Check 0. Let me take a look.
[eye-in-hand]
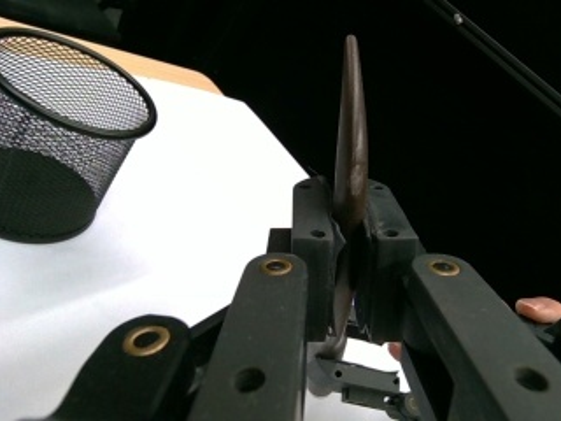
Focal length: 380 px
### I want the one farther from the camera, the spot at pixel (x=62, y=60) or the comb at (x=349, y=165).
The spot at pixel (x=62, y=60).

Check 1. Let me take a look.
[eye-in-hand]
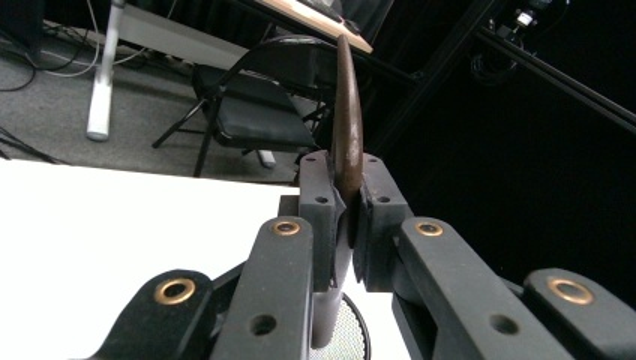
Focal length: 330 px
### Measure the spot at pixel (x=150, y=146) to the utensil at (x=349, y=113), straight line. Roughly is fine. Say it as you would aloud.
One thousand four hundred twenty-eight millimetres.

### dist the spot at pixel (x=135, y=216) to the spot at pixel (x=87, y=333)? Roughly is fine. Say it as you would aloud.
One hundred thirty-nine millimetres.

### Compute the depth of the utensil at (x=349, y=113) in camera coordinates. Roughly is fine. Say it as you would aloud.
Ninety-two millimetres.

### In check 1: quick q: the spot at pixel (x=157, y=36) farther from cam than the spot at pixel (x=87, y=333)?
Yes.

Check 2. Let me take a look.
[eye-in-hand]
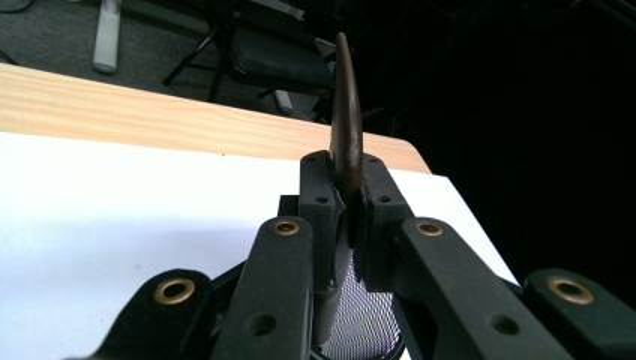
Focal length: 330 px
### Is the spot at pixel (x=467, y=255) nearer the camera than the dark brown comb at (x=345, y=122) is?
Yes.

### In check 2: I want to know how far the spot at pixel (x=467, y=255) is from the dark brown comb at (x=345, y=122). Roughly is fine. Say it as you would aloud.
Forty-seven millimetres.

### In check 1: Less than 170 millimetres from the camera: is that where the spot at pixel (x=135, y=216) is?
No.

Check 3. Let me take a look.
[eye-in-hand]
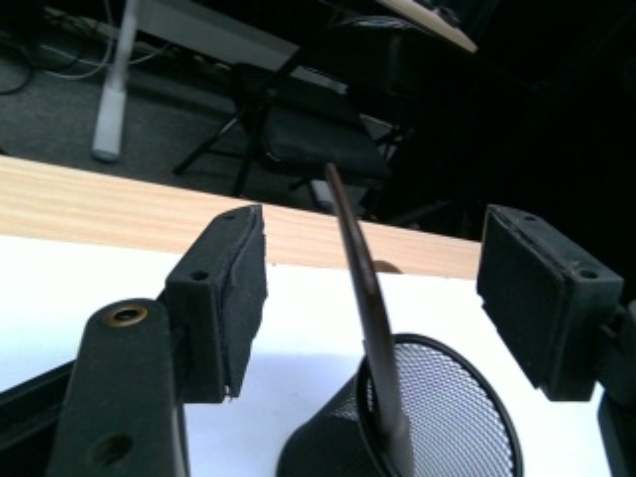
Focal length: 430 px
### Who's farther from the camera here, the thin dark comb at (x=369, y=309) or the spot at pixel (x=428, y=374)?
The spot at pixel (x=428, y=374).

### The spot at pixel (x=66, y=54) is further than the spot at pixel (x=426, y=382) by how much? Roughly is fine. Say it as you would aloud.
One thousand three hundred twenty-nine millimetres.

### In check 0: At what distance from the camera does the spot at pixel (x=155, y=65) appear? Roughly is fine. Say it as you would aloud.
Five hundred seventy-five millimetres.

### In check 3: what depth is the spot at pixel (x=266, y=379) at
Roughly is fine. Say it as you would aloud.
Two hundred eighty-two millimetres.

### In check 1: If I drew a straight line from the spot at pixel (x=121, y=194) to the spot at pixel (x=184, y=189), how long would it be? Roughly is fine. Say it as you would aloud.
Seventy-two millimetres.

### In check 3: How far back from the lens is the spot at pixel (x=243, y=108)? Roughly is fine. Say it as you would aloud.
One thousand seventeen millimetres.

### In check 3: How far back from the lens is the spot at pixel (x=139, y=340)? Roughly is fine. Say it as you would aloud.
Sixty-three millimetres.

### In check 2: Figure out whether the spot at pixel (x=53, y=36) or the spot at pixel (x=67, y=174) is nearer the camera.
The spot at pixel (x=67, y=174).

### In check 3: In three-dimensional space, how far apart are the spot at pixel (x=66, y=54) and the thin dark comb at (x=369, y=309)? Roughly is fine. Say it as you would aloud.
One thousand eight hundred thirty-six millimetres.

